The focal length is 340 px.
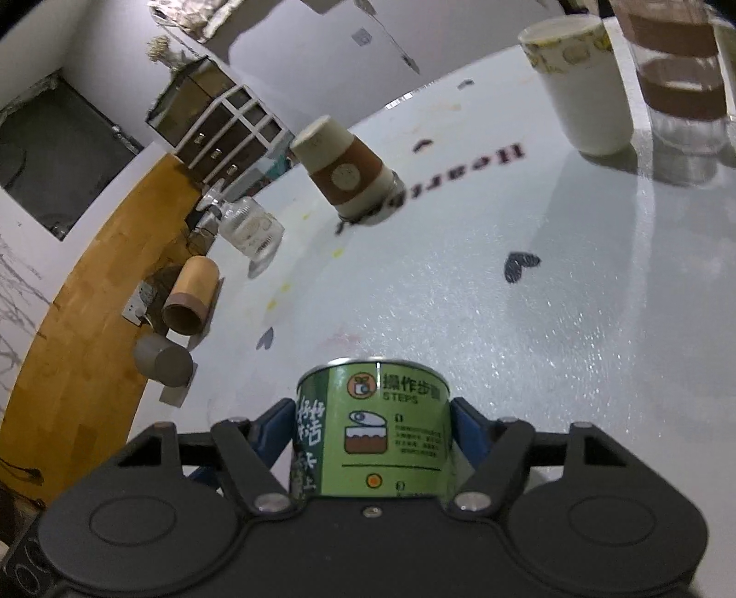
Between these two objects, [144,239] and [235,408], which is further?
[144,239]

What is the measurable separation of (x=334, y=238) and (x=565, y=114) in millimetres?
259

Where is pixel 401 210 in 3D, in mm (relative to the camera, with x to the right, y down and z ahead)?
(25, -102, 311)

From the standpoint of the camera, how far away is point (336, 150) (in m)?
0.305

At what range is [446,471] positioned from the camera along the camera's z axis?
0.103m

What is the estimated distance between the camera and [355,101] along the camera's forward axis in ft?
3.443

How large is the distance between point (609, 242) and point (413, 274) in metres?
0.140

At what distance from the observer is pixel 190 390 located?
1.303 ft

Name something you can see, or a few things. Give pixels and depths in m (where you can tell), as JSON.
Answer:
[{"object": "white paper cup", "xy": [582, 83], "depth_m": 0.144}, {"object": "glass", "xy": [676, 74]}, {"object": "green printed cup", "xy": [375, 428], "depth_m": 0.099}]

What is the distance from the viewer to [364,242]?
0.319 metres

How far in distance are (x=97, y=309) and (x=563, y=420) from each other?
1.306 meters

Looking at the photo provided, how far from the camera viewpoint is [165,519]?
0.046 metres

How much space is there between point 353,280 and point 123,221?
4.186 feet

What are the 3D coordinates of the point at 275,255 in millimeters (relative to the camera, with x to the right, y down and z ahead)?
(-134, -86, 444)

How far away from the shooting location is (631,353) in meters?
0.126

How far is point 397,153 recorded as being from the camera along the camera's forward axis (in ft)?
1.287

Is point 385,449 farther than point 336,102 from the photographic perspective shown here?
No

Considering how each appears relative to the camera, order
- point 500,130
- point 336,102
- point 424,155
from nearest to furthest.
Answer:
point 500,130 → point 424,155 → point 336,102
